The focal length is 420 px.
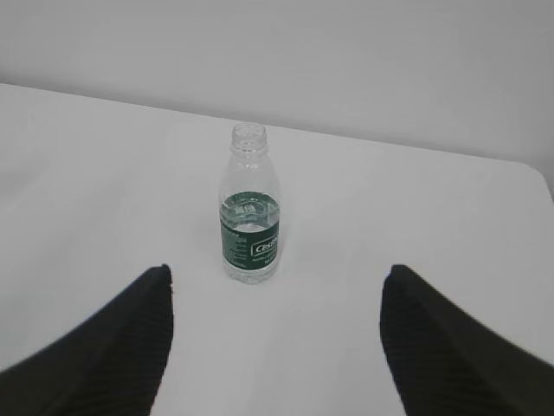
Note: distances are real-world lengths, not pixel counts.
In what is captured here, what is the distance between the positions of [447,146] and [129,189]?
1.570 ft

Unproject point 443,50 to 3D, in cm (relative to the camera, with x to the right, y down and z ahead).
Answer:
(22.2, -19.1, 57.7)

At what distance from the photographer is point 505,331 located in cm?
42.2

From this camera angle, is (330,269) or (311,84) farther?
(311,84)

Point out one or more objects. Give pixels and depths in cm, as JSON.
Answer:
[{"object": "bottle", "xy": [251, 209], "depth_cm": 38.7}]

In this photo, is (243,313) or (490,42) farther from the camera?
(490,42)

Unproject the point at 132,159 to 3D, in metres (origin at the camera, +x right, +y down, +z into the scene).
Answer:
(-0.209, -0.047, 0.605)

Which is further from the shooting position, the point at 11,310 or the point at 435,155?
the point at 435,155

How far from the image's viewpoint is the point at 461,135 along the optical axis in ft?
2.14

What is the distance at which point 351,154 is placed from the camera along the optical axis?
63.5 cm

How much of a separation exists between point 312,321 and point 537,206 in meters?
0.35

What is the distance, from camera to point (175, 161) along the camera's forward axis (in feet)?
1.99

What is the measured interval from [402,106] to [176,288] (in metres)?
0.42

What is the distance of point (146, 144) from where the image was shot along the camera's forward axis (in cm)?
63.3

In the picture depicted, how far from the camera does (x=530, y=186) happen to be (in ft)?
1.95

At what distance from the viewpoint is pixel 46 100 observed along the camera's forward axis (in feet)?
2.34

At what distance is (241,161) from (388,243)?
9.08 inches

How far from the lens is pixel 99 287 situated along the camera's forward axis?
0.44 metres
